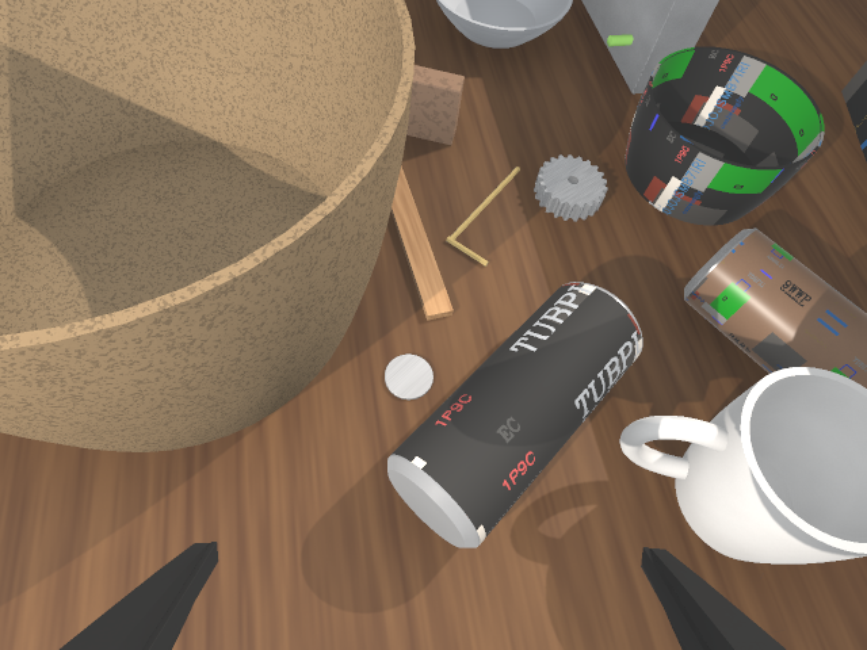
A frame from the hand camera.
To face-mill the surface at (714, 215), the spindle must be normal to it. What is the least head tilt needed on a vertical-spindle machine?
78 degrees
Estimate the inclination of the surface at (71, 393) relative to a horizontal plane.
85 degrees
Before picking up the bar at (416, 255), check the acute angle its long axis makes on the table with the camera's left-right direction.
73 degrees
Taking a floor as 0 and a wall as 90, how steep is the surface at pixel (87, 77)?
79 degrees
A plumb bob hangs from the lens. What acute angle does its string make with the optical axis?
30 degrees
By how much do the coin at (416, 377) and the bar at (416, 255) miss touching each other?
2.4 centimetres
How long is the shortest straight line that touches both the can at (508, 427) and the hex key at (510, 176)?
5.0 centimetres
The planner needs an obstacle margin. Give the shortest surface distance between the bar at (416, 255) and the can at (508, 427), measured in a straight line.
4.1 centimetres
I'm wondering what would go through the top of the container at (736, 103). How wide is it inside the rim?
10.3 centimetres
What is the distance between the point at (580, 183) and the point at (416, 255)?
11.7 centimetres
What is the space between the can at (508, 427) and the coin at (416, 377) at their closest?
2.2 centimetres
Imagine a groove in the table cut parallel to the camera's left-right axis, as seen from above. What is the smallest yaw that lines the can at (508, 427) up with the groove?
47 degrees
